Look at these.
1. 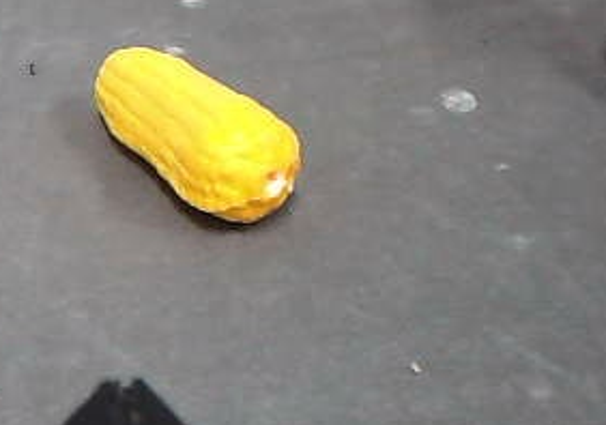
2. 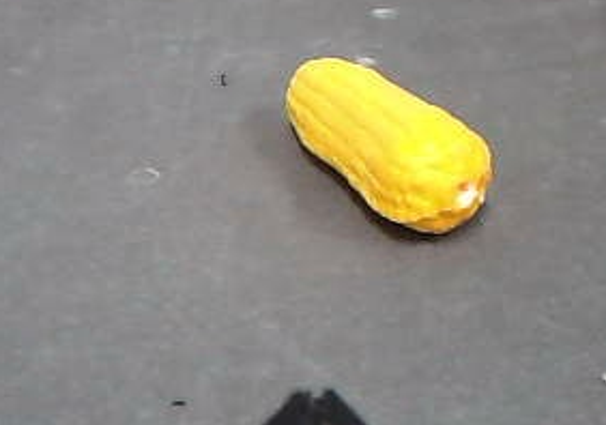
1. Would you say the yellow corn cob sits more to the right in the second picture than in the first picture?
Yes
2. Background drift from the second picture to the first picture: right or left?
Left
